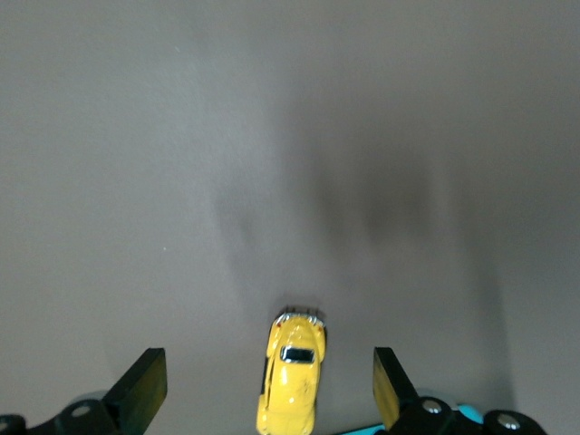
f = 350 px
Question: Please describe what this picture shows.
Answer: The picture shows a small yellow toy car on a plain grey surface, positioned between the two dark jaws of a gripper at the lower edge of the view.

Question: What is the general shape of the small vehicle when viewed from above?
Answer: It has an elongated shape with rounded contours.

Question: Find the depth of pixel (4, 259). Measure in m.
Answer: I'd say 0.27 m.

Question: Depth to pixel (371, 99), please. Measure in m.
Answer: Somewhere near 0.26 m.

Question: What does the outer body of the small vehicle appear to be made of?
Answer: Painted metal or glossy plastic.

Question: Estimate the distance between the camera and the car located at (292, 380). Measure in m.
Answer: It's roughly 0.27 m from the lens.

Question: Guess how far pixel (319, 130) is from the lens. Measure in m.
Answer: I'd estimate 0.26 m.

